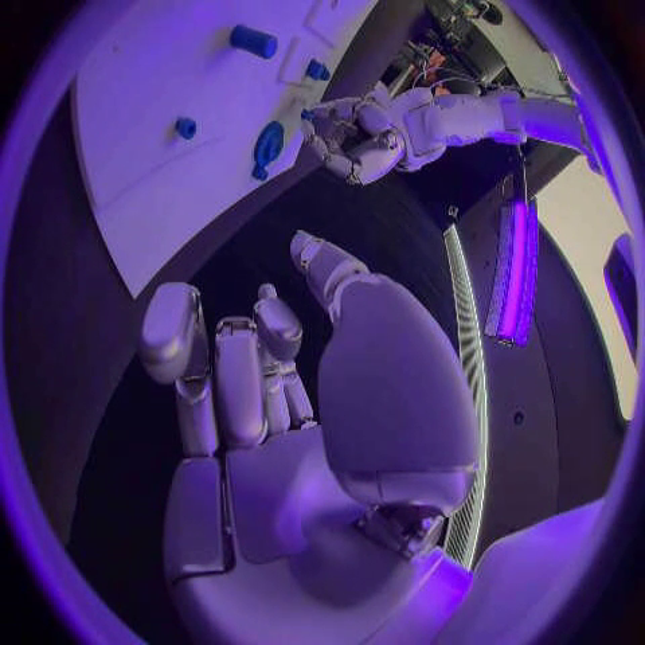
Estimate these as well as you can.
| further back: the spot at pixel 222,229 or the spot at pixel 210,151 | the spot at pixel 222,229 |
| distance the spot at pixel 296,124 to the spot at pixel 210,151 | 19.9 centimeters |
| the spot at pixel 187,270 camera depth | 25.1 centimeters |
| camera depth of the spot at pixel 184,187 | 14.3 centimeters |
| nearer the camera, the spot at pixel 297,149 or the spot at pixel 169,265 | the spot at pixel 169,265 |
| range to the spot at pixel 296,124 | 25.9 centimeters |
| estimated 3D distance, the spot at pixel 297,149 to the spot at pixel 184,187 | 30.5 centimeters |
